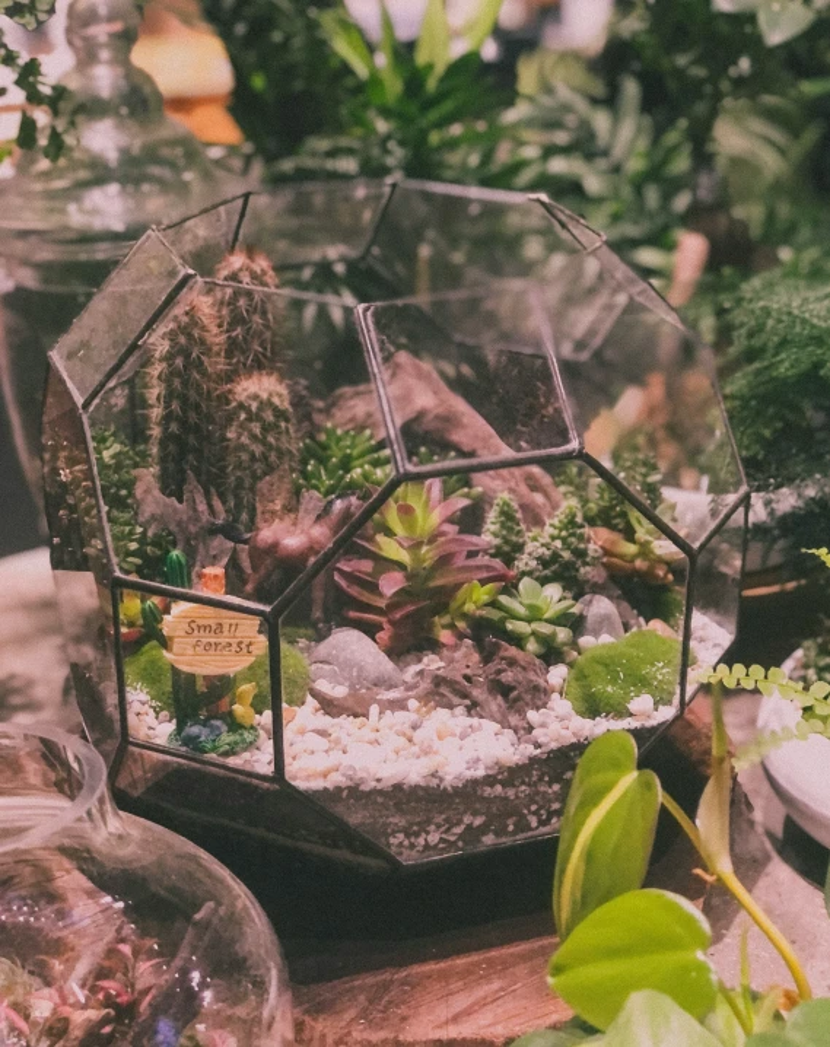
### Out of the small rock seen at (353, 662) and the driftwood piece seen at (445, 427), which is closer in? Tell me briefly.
The small rock is nearer.

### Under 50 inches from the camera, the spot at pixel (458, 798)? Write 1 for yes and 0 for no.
1

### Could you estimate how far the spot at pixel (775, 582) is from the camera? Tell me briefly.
Approximately 29.0 inches.

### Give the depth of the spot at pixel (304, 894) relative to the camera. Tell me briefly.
22.4 inches or so.

